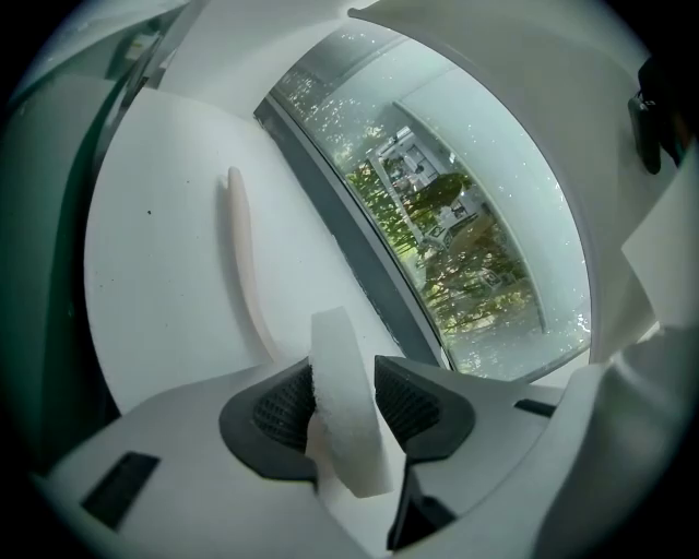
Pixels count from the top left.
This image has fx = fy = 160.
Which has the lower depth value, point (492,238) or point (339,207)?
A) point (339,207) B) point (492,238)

A

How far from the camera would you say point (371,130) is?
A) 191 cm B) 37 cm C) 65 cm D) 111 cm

B

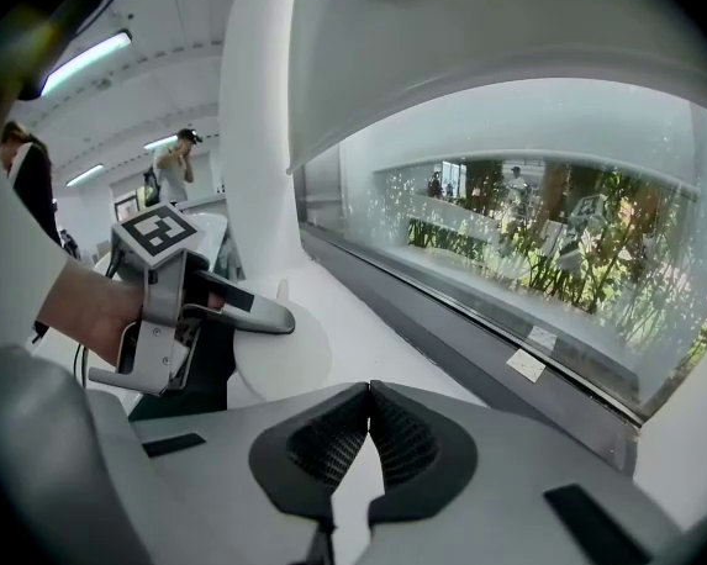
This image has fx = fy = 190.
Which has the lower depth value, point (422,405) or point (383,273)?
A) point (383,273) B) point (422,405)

B

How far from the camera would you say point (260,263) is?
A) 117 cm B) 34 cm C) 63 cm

C

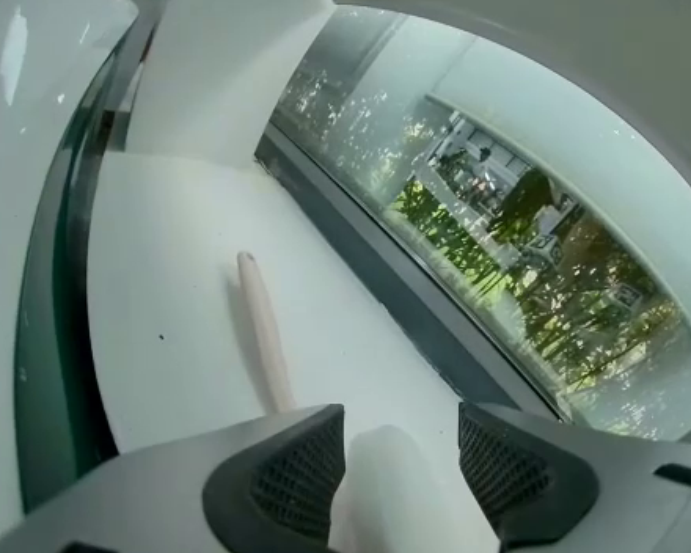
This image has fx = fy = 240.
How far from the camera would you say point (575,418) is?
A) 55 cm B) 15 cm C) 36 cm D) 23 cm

D

